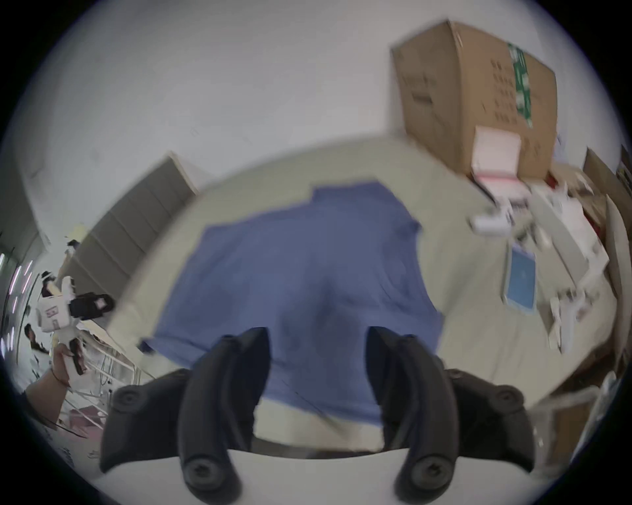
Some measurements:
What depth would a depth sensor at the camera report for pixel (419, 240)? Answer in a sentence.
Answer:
The depth is 34 cm.
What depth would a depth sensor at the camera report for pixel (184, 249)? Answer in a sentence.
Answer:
The depth is 64 cm.
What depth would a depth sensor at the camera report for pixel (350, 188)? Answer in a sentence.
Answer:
The depth is 54 cm.
